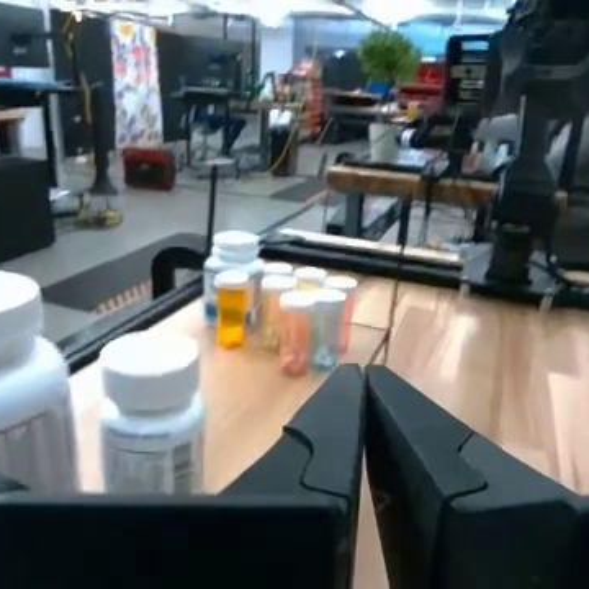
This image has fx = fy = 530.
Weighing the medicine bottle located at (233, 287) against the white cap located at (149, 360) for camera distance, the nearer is the white cap.
